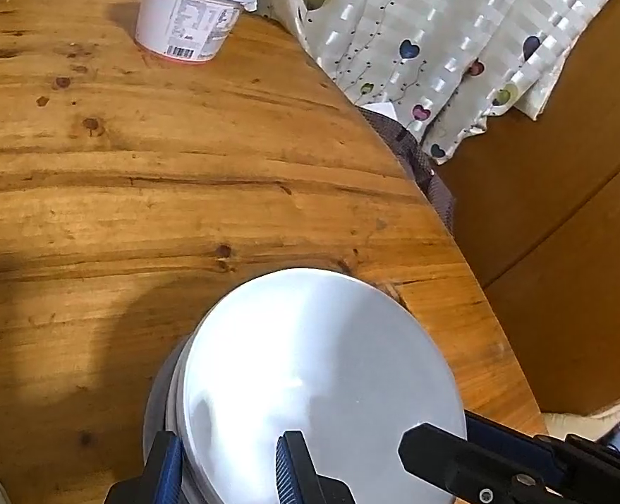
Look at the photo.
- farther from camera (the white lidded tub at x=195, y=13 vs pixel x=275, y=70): pixel x=275, y=70
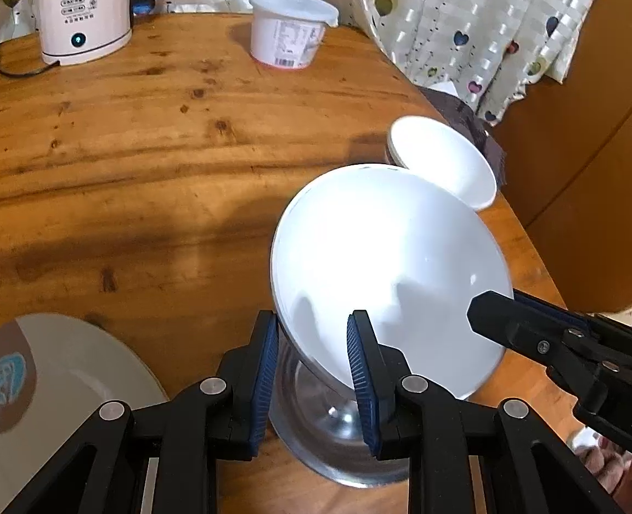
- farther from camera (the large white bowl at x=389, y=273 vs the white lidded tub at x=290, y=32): the white lidded tub
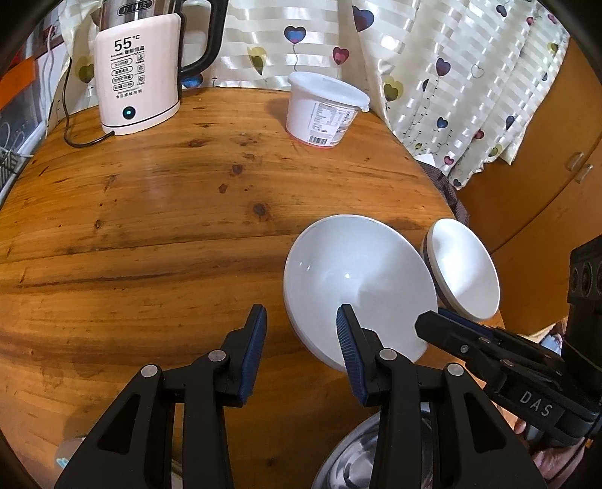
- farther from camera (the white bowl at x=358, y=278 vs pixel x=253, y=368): the white bowl at x=358, y=278
